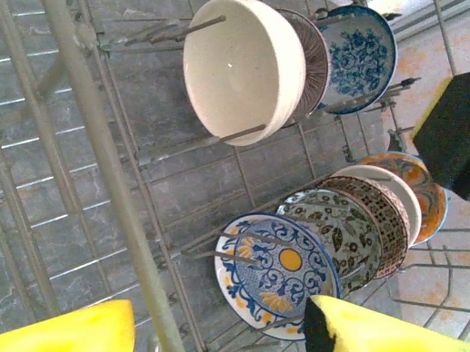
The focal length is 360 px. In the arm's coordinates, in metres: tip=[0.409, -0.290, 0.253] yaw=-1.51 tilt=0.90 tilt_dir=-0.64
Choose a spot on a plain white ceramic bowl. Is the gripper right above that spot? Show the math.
Plain white ceramic bowl: at (244, 64)
Spot straight below the gripper: (32, 276)
Error right in the image ≈ 0.125 m
Error up in the image ≈ 0.169 m
Image right, in the arm's axes = (cos(yaw), sin(yaw)) = (cos(-1.51), sin(-1.51)) = (0.061, -0.998)
Image up, in the arm's axes = (-sin(yaw), cos(yaw)) = (0.998, 0.061)
Move = error right × image right + error up × image up = 0.125 × (0.061, -0.998) + 0.169 × (0.998, 0.061) = (0.176, -0.114) m
Target = tip + move = (0.409, -0.290) + (0.176, -0.114) = (0.585, -0.404) m
Length of the move = √(0.176² + (-0.114)²) = 0.210 m
Lined up (within 0.02 m)? 0.210 ≥ 0.02, so no
